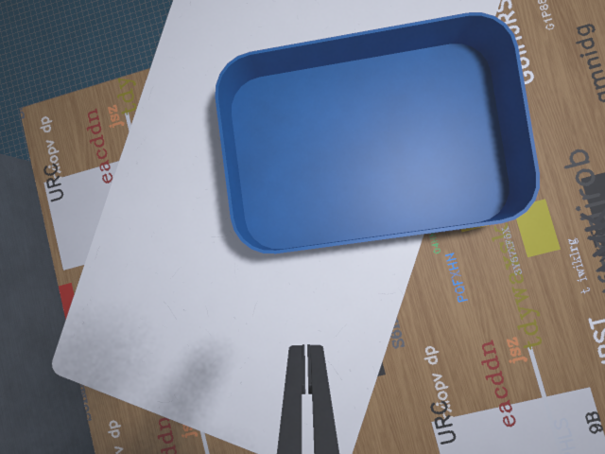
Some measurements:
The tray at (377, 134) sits 14 in from the camera.
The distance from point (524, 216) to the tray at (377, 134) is 7 in.
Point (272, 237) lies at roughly 14 in from the camera.
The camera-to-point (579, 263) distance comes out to 13 in.
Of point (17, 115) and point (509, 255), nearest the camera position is point (509, 255).
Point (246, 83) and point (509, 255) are 13 in apart.
